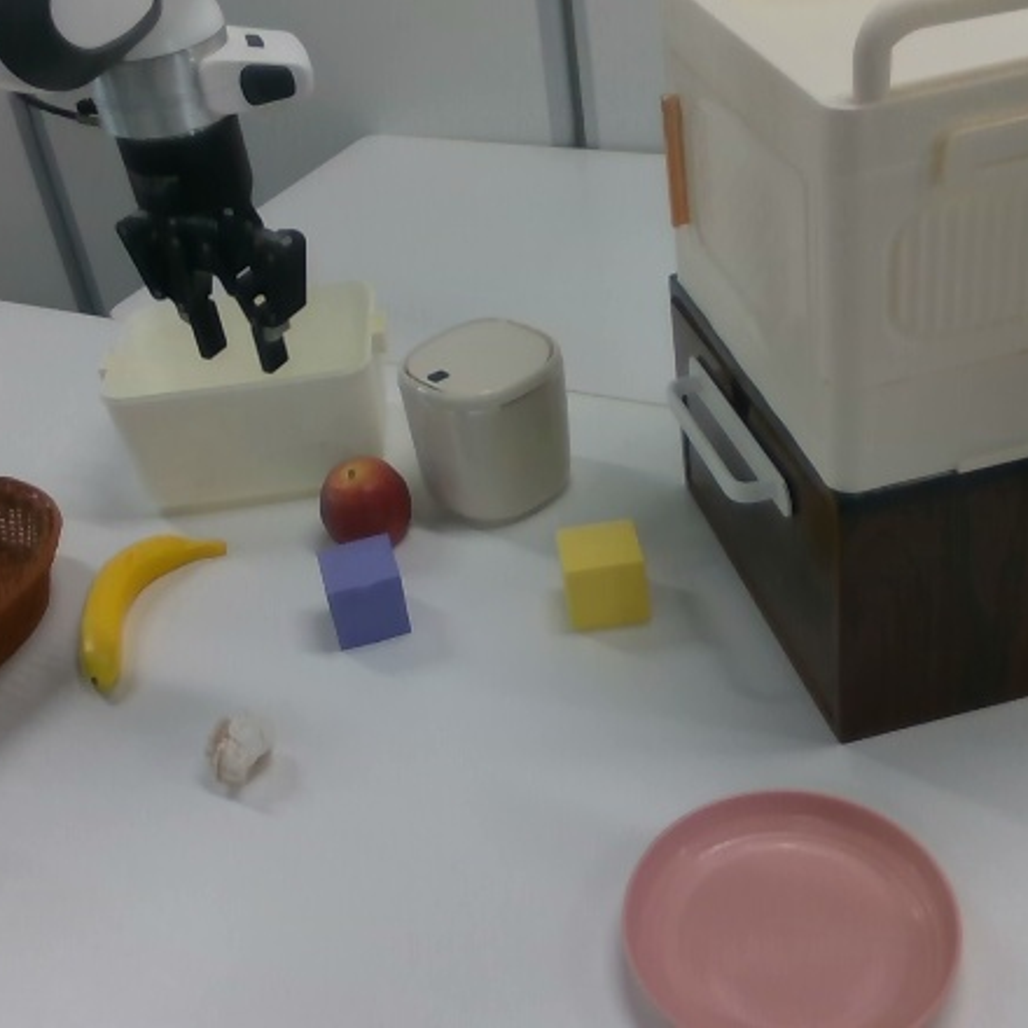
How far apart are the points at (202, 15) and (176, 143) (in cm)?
7.9
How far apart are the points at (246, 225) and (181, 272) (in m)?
0.064
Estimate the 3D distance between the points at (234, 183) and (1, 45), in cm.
18.7
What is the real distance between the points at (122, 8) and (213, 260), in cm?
19.1
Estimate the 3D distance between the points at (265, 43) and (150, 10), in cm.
10.2
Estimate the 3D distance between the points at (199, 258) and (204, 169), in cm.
7.8
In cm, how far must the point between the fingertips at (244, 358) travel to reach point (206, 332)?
3.1
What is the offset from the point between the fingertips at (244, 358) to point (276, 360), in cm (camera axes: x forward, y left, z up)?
-2.7, -2.7, -0.4
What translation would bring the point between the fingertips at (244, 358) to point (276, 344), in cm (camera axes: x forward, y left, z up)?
-3.3, -2.8, 0.7
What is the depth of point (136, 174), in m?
0.860
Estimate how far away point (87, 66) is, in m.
0.740
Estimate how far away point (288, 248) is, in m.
0.883
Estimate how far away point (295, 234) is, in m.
0.888
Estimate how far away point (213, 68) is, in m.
0.821
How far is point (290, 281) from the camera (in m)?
0.899
